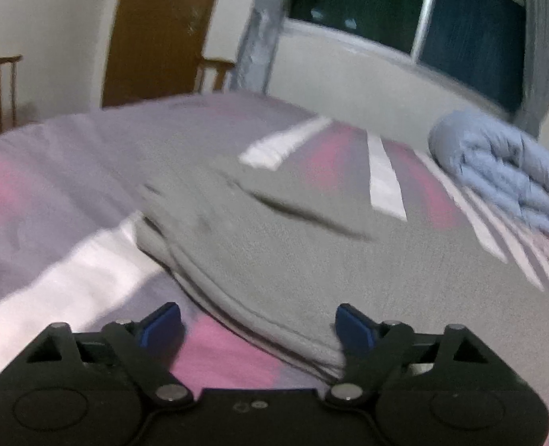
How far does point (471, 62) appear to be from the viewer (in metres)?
1.322

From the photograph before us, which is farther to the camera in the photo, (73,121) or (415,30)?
(415,30)

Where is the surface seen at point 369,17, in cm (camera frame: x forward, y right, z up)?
(138.6, 57.1, 121.8)

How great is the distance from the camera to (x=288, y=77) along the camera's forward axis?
1583mm

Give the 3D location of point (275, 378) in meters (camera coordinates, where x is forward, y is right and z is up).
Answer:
(0.134, 0.001, -0.077)

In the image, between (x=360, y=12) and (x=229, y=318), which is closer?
(x=229, y=318)

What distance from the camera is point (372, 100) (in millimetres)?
1538

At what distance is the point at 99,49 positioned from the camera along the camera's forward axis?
1.573 metres

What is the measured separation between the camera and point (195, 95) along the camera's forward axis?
0.806 meters

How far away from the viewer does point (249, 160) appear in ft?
1.375

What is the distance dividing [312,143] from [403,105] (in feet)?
3.973

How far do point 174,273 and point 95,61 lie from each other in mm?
2212

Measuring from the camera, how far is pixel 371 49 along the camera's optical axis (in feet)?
4.741

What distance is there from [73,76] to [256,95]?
141.1 cm

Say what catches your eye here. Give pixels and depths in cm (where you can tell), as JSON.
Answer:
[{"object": "door", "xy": [163, 35], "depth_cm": 152.5}, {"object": "grey pants", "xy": [306, 254]}, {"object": "rolled blue duvet", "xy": [506, 174], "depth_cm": 72.3}]

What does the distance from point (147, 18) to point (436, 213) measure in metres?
2.005

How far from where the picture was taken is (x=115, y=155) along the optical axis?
1.058ft

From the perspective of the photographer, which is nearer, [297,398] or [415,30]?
[297,398]
